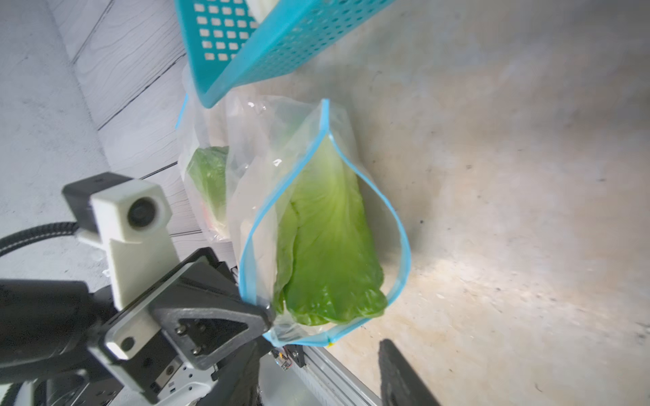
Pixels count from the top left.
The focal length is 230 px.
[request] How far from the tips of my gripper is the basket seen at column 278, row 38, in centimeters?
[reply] 15 cm, roughly.
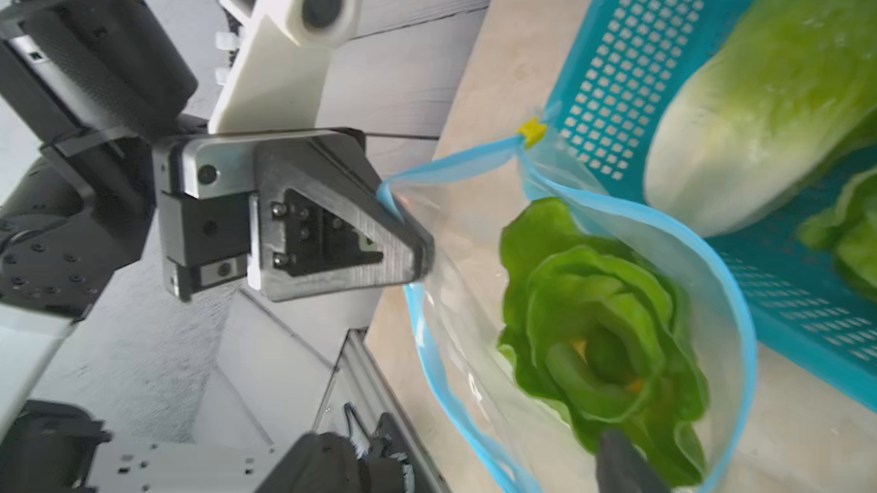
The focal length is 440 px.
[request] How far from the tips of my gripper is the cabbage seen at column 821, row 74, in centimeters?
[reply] 26 cm, roughly.
